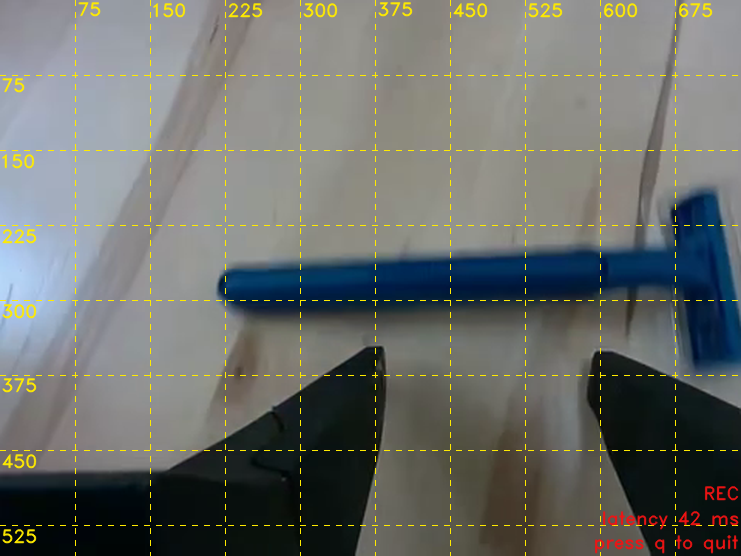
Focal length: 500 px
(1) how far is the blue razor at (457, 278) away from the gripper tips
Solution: Around 22 millimetres
